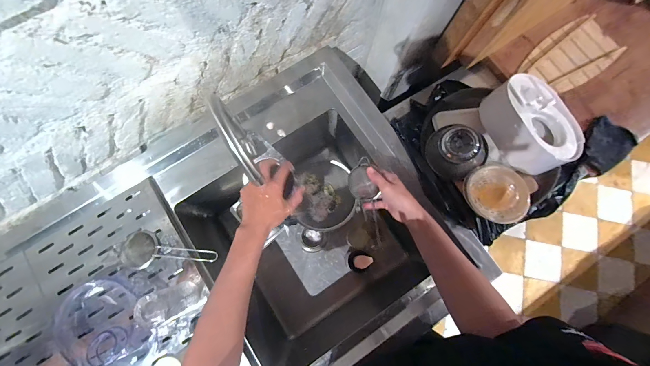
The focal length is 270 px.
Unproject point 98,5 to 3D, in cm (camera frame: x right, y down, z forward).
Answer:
(-34.1, -26.6, 41.4)

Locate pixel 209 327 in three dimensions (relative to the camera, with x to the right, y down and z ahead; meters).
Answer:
(-0.161, 0.201, 0.383)

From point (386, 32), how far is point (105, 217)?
915 mm

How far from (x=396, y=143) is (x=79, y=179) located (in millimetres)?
825

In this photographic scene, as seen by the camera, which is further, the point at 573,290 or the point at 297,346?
the point at 573,290

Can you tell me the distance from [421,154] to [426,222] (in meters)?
0.260

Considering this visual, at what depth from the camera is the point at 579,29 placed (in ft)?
2.459

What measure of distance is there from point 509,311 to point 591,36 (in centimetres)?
80.9

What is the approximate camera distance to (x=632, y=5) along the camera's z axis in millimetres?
746

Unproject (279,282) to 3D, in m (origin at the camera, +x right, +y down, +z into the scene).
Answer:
(-0.153, 0.330, 0.917)

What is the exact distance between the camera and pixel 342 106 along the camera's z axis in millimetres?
732

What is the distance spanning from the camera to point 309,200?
3.133ft

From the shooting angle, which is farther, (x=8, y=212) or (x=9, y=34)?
(x=8, y=212)

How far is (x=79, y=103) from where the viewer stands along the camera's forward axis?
0.529 m

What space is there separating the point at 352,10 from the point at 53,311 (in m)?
1.038

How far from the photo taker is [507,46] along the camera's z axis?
2.479 ft

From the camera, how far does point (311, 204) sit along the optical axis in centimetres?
95.4

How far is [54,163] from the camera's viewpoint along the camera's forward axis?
62.0 cm

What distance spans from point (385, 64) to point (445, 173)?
0.482 meters

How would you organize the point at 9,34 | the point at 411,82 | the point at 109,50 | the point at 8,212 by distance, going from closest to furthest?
1. the point at 9,34
2. the point at 109,50
3. the point at 8,212
4. the point at 411,82

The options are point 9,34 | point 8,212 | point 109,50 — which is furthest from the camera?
point 8,212

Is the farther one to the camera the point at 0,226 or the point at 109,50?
the point at 0,226

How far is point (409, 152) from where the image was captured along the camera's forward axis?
2.281 ft
